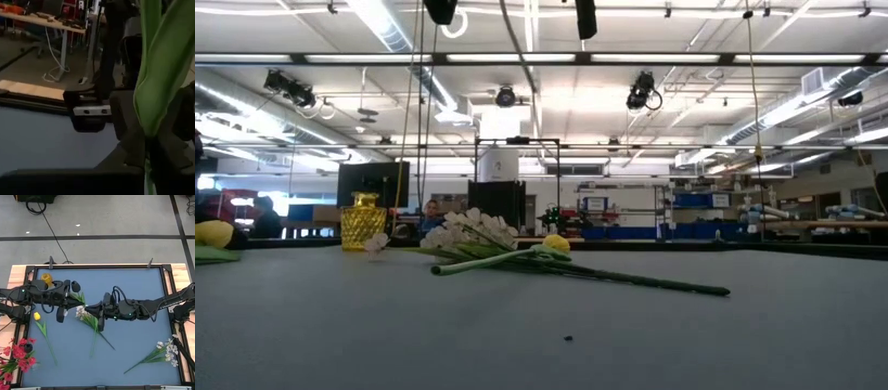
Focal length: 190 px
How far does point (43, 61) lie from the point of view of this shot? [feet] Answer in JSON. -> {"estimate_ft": 11}
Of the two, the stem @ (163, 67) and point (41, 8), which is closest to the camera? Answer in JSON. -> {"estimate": "stem @ (163, 67)"}
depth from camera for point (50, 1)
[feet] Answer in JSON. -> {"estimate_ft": 11}
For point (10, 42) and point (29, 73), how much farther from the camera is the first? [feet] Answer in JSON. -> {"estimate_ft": 3}
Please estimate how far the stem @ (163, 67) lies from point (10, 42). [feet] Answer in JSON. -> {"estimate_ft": 14}
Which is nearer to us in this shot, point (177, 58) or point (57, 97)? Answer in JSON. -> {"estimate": "point (177, 58)"}
